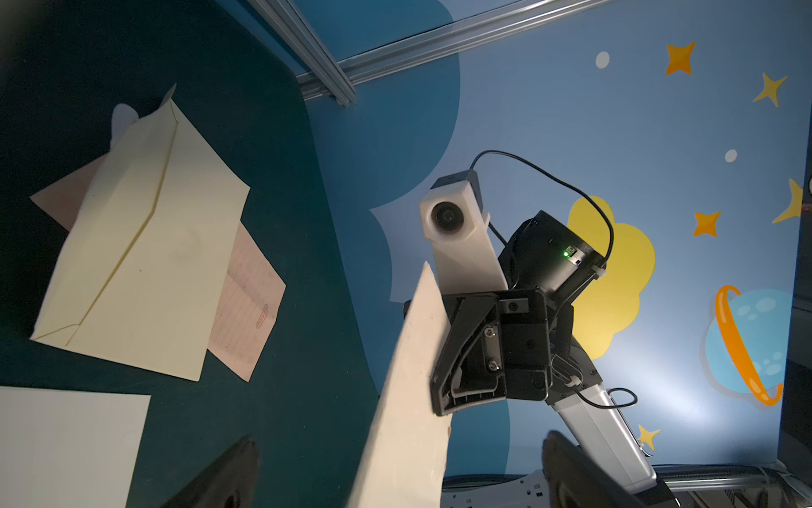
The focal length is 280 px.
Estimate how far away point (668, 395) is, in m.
0.636
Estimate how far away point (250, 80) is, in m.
0.392
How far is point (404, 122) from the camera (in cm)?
58.9
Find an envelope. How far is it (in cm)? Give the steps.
Pixel: (144, 247)
Endpoints: (114, 361), (180, 111)
Size in pixels = sqrt((180 - 114)^2 + (361 - 111)^2) = 259 px
Actual size: about 21.5 cm
Distance = focal length * actual size / size in pixels = 280 * 21.5 / 259 = 23.2 cm
